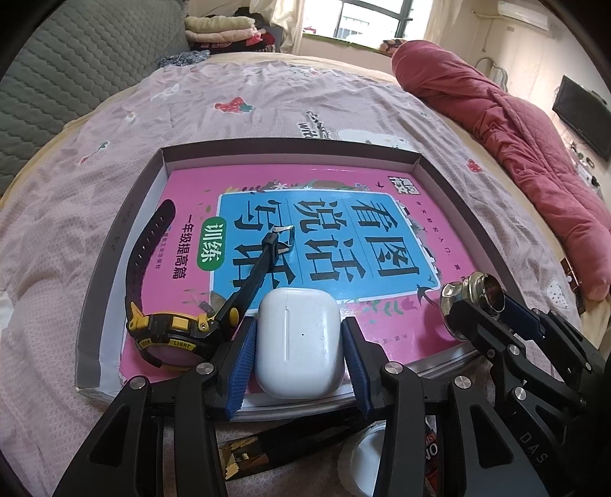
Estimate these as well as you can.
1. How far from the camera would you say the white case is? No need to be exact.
0.10 m
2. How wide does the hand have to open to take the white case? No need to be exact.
0.04 m
